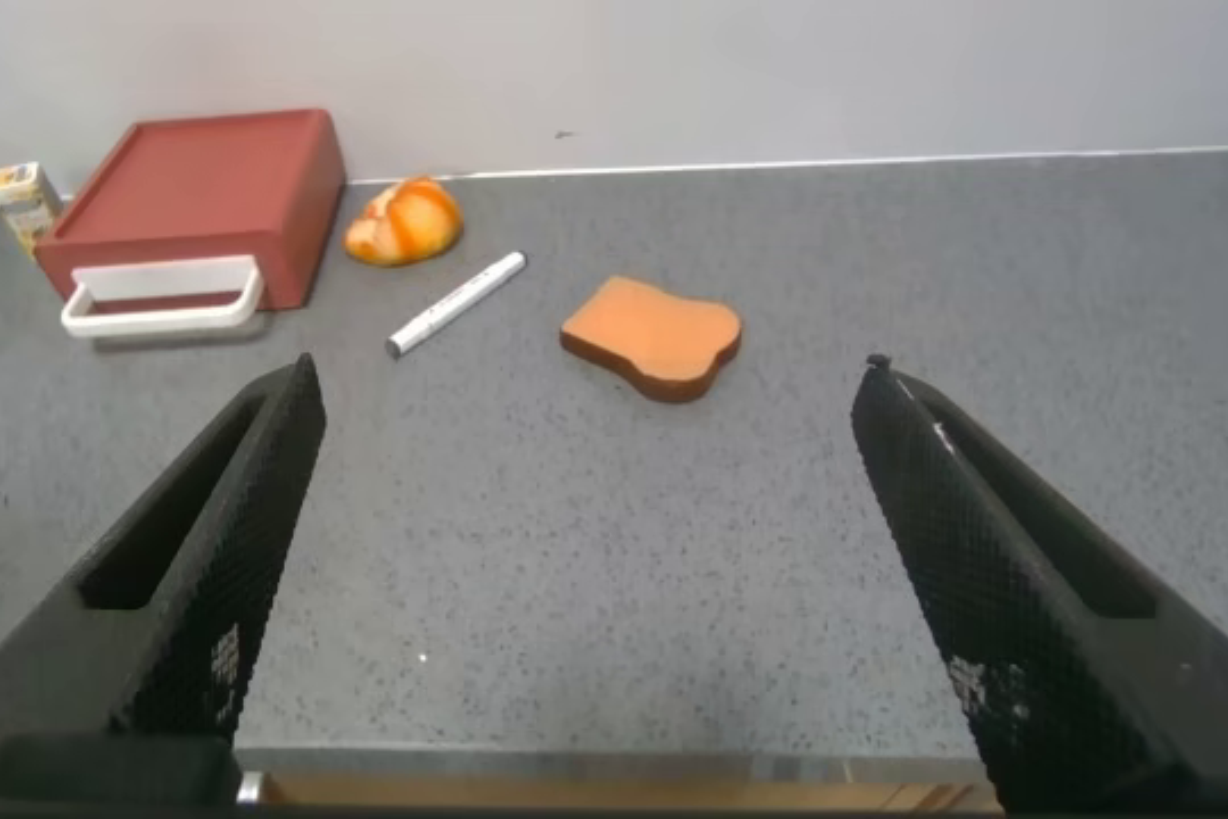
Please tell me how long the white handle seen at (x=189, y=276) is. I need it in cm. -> Approx. 15.7 centimetres.
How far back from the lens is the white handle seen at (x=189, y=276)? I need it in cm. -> Approx. 58.5 centimetres.
